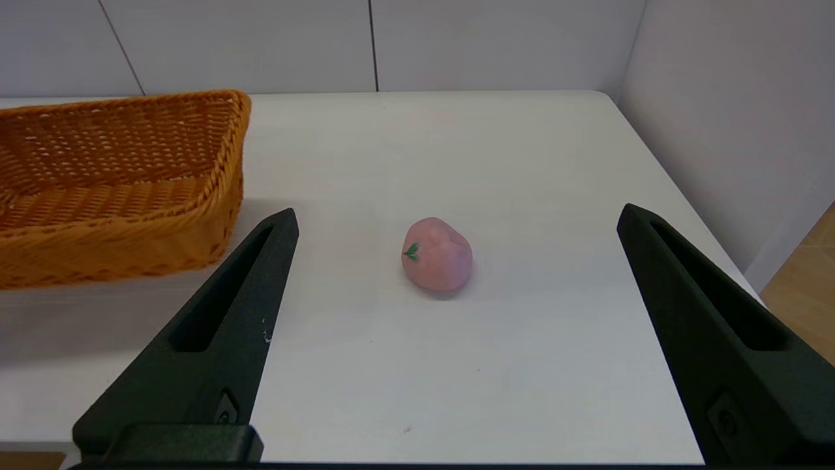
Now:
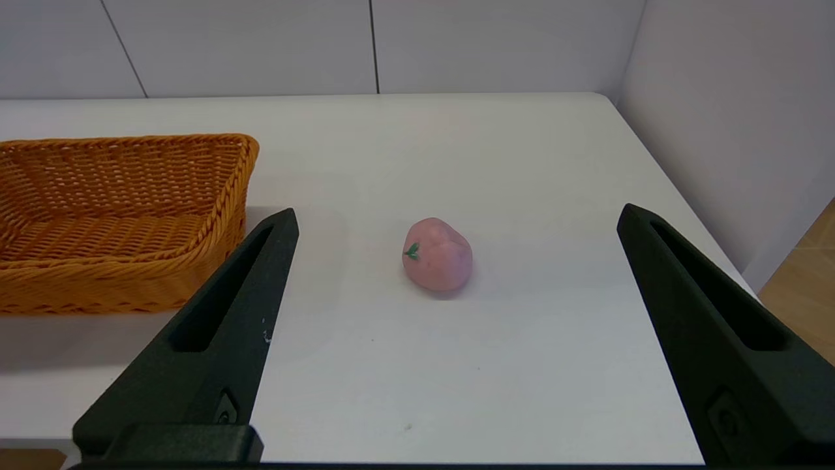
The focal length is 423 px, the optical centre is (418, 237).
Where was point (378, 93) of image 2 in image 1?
[377, 90]
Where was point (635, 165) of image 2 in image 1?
[635, 164]
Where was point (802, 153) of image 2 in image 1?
[804, 153]
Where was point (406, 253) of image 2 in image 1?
[405, 253]
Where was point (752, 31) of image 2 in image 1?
[754, 29]
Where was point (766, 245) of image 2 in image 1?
[767, 245]
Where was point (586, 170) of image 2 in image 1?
[586, 169]
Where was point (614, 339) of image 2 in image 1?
[613, 340]
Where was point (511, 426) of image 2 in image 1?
[510, 428]
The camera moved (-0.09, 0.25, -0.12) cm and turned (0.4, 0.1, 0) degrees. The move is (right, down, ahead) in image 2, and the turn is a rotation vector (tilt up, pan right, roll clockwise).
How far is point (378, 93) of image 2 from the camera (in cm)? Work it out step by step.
Same point in image 1: (377, 90)
Lens distortion: small
Corrected for the turn = (377, 90) rotated by (-0.4, -0.1, 0) degrees = (376, 93)
Shift in x = 376 - 378 = -2 px, too small to triangulate
Depth by eye ~ 67.2 cm
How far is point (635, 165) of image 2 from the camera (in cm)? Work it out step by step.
Same point in image 1: (635, 164)
Lens distortion: small
Corrected for the turn = (635, 164) rotated by (-0.4, -0.1, 0) degrees = (634, 167)
Shift in y = 167 - 165 = 2 px, too small to triangulate
Depth by eye ~ 48.2 cm
